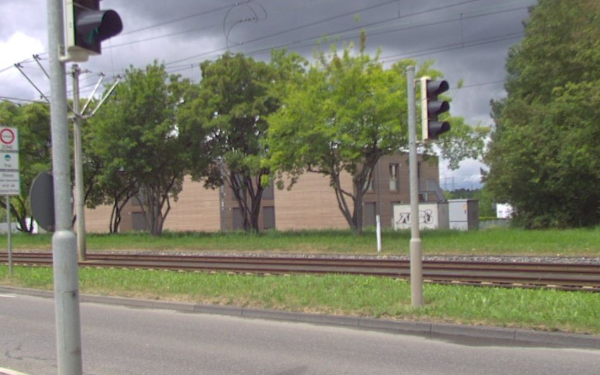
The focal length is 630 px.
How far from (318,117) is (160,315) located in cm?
1479

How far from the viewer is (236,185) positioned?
5253 cm

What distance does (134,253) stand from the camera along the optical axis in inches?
1067

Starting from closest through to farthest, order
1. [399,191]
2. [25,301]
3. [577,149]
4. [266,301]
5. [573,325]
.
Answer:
1. [573,325]
2. [266,301]
3. [25,301]
4. [577,149]
5. [399,191]

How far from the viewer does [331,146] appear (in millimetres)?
24782

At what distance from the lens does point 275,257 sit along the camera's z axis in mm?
22312

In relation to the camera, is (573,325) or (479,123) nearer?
(573,325)

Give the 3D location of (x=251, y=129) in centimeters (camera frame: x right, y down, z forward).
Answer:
(-217, -249, 2792)

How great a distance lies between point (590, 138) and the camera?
94.7 ft

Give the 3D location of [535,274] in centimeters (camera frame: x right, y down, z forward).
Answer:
(520, 188, 1438)

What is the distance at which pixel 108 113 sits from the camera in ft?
93.0

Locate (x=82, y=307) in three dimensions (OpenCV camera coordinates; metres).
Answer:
(-3.85, 2.06, 10.85)

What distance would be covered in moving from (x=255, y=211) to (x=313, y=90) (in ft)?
27.3

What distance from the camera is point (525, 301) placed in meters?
8.55

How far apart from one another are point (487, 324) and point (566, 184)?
936 inches

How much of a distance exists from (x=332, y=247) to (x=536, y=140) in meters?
11.9

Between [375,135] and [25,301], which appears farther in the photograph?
[375,135]

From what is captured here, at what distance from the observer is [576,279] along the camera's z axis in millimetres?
12869

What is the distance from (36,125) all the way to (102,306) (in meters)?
25.5

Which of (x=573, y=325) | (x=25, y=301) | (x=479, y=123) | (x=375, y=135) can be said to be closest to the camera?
(x=573, y=325)

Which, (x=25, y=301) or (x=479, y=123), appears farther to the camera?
(x=479, y=123)

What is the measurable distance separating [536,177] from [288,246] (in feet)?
40.3

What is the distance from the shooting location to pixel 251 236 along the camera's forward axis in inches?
1080
